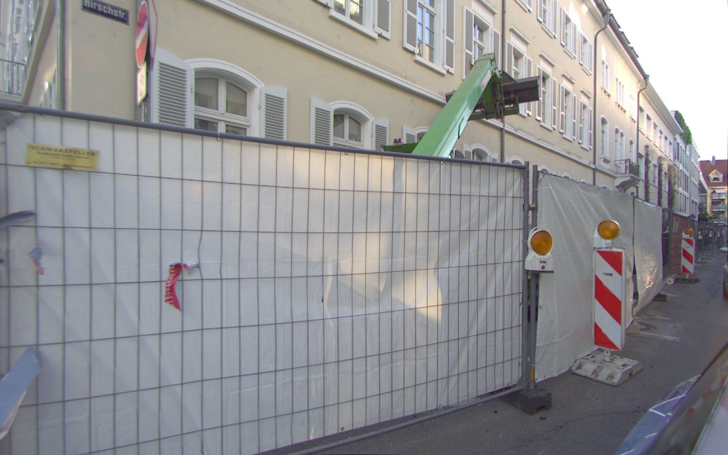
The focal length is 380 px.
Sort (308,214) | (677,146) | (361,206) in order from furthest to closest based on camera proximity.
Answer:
(677,146) → (361,206) → (308,214)

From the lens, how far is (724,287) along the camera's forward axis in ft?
31.8

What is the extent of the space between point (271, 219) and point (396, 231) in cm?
86

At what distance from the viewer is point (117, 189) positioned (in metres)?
1.89

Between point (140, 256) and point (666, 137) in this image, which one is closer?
point (140, 256)

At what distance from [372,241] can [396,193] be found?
366mm

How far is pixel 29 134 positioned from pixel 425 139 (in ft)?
13.9

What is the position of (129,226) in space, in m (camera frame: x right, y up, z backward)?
(-1.17, -0.02, -1.91)

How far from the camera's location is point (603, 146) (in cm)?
2219

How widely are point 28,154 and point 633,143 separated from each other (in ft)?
113

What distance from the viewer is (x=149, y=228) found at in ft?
6.46

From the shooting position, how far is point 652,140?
114 ft

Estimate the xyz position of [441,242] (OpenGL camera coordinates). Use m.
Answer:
(0.61, -0.14, -2.80)

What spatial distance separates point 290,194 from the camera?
2.29 meters

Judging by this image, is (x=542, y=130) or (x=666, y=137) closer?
(x=542, y=130)

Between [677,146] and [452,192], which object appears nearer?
[452,192]

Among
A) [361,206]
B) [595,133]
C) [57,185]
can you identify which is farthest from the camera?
[595,133]

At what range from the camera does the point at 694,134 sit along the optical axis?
56787mm

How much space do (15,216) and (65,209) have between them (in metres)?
0.18

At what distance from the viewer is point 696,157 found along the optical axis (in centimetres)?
6237

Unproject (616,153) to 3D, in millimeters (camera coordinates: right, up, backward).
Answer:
(16777, 4385, -24511)

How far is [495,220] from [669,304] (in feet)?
22.1

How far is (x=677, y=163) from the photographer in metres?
43.1
